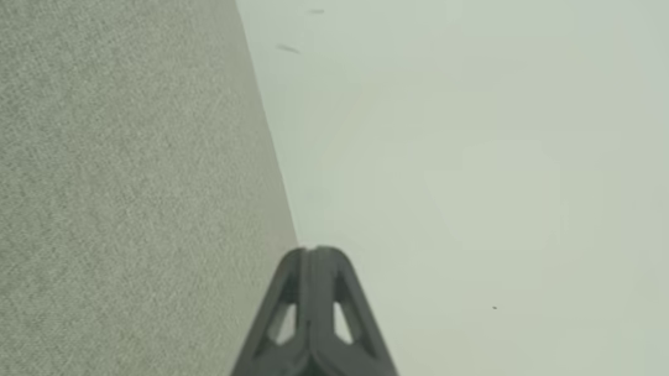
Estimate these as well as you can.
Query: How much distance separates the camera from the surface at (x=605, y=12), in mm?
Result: 587 mm
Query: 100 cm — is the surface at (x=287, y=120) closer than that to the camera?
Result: yes
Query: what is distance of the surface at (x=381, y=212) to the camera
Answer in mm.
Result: 701 mm
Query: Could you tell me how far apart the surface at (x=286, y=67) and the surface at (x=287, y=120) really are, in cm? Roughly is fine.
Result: 6 cm
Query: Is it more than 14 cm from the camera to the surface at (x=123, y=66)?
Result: yes
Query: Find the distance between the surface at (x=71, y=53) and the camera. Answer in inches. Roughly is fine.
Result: 9 in
